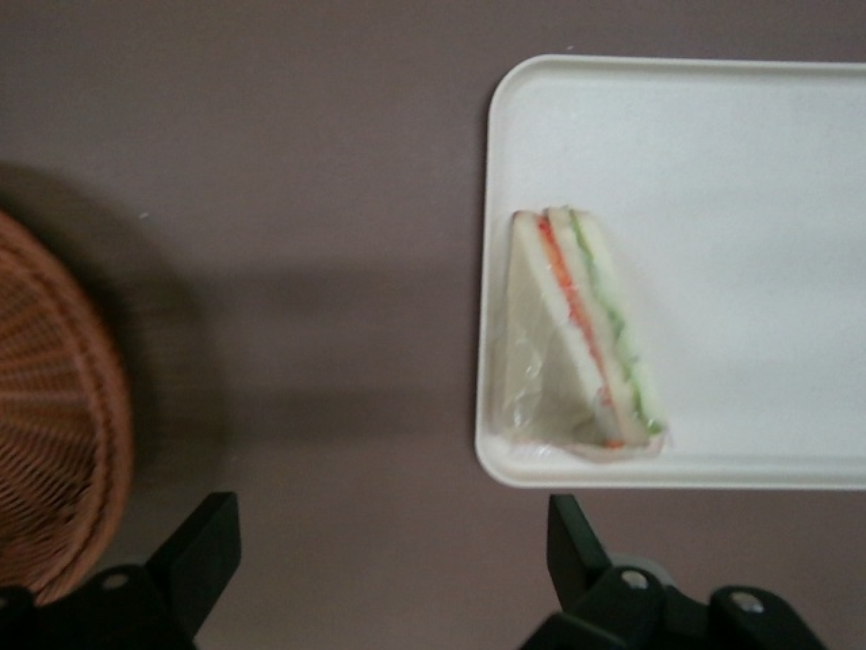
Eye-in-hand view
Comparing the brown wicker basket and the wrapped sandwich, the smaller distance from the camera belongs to the wrapped sandwich.
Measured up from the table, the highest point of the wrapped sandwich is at 11.4 cm.
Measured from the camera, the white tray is 32.1 cm away.
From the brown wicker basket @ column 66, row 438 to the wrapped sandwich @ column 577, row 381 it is 32.0 cm.
